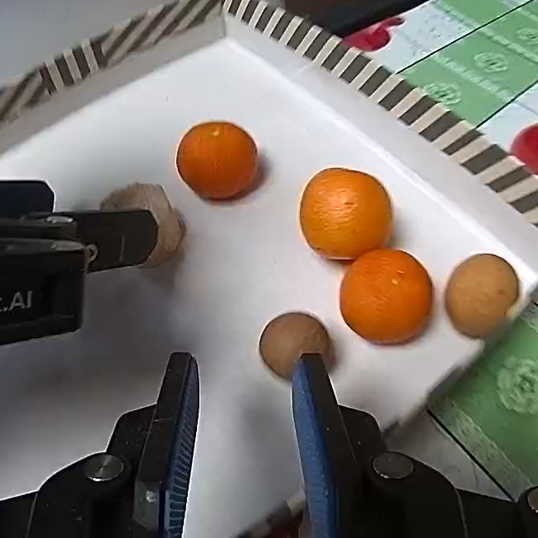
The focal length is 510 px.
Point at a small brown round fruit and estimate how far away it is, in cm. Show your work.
Location: (294, 334)
Endpoints: (259, 353), (329, 336)
Apparent size = √((329 − 259)² + (353 − 336)²) = 72 px
Real size ≈ 2.3 cm
Distance from the camera = focal length × real size / apparent size = 510 × 2.3 / 72 = 16.3 cm
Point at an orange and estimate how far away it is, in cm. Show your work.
Location: (385, 297)
Endpoints: (386, 249), (386, 343)
Apparent size = 343 − 249 = 94 px
Real size ≈ 3.0 cm
Distance from the camera = focal length × real size / apparent size = 510 × 3.0 / 94 = 16.3 cm
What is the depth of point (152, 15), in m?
0.25
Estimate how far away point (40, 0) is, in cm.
264.6
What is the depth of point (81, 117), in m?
0.26
